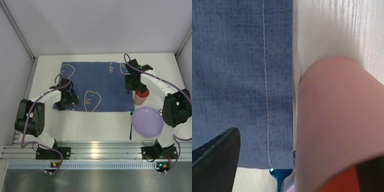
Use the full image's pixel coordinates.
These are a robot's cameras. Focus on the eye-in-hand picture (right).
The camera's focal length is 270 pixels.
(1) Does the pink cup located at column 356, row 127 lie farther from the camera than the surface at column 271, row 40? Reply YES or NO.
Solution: NO
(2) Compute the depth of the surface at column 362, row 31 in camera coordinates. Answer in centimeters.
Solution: 20.3 centimeters
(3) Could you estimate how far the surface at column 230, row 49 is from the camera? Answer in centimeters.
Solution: 19.8 centimeters
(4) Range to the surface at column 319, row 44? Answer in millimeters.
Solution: 206 millimeters
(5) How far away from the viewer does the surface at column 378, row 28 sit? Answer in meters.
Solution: 0.203 meters
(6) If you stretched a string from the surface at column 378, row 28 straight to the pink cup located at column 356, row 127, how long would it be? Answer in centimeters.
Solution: 11.8 centimeters
